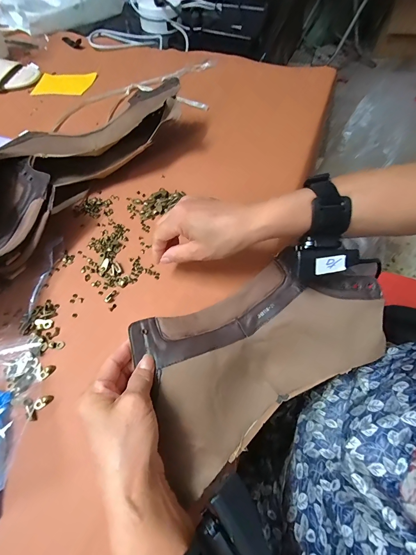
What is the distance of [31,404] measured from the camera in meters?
0.286

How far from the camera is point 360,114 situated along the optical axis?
2.102ft

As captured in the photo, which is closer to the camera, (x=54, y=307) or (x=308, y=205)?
(x=308, y=205)

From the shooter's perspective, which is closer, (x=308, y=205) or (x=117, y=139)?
(x=308, y=205)

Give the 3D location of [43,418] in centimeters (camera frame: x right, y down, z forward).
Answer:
(-16.6, 14.2, 28.4)

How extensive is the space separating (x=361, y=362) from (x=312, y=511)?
14.8 cm

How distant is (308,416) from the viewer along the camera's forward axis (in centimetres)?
32.3

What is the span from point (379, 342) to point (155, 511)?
26.7 cm

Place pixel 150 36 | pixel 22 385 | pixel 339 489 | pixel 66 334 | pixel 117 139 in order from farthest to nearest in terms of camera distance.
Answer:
pixel 150 36 → pixel 117 139 → pixel 66 334 → pixel 22 385 → pixel 339 489

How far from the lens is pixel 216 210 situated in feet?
0.910

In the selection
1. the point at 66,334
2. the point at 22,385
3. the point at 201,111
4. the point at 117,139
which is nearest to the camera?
the point at 22,385

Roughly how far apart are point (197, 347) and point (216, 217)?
0.133 metres

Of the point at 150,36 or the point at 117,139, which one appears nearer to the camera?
the point at 117,139

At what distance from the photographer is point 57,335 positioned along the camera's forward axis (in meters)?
0.325

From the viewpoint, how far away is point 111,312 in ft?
1.116

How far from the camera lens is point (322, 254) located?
0.954ft

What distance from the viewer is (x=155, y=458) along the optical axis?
216mm

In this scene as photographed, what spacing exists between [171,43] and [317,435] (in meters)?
1.003

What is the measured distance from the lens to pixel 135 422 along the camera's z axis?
210 millimetres

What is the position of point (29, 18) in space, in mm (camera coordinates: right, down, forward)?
(-436, -631, 688)

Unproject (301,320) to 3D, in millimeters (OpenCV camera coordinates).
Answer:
(107, 49, 324)

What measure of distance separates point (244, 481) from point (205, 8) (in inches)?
44.01

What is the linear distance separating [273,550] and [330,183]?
1.313ft
